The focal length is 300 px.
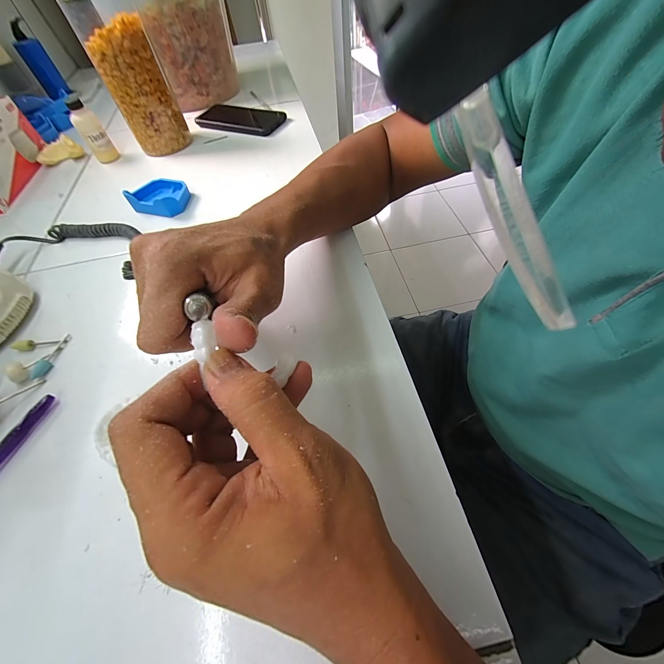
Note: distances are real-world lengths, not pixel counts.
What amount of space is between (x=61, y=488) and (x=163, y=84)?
1.808ft

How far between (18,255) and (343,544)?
0.51 metres

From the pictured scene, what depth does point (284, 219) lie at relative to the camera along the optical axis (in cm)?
23.2

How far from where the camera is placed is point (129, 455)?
10.8 cm

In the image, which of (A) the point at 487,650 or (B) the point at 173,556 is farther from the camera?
(A) the point at 487,650

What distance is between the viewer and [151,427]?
114 mm

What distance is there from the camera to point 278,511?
0.11 m

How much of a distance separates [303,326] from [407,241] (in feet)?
4.39

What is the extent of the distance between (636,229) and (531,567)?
1.201 ft

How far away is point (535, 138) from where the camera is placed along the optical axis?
23.9cm

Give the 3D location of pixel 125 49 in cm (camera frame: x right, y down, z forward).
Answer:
(-28.0, -38.4, 40.3)

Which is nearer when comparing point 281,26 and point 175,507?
point 175,507

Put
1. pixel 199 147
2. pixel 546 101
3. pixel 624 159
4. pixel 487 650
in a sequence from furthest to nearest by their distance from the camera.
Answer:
1. pixel 199 147
2. pixel 546 101
3. pixel 624 159
4. pixel 487 650

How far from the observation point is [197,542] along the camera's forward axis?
0.326ft

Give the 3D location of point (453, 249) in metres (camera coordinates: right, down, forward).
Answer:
(0.630, -0.424, 1.536)

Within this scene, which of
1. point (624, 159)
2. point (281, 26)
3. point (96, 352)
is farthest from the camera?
point (281, 26)

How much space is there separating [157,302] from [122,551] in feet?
0.56

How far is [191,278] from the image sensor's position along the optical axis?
16.9cm

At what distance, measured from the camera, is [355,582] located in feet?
0.35

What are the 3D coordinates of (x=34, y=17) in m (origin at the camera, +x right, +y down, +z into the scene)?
(-0.738, -0.781, 0.739)

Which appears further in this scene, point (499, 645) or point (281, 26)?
point (281, 26)

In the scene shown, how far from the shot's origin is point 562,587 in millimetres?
323

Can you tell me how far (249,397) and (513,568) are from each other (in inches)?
15.93
